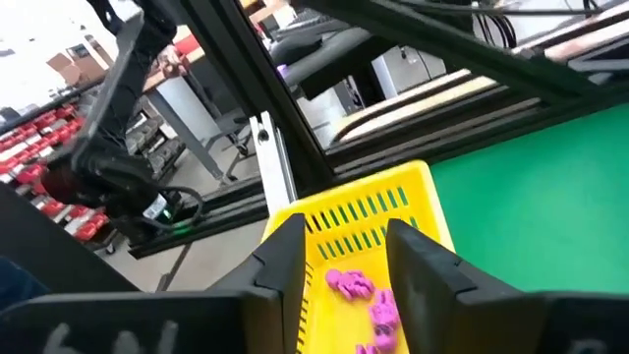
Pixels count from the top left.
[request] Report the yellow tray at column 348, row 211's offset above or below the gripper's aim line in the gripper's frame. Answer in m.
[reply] down by 0.038 metres
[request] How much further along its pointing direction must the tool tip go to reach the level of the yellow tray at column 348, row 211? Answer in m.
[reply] 0.092 metres
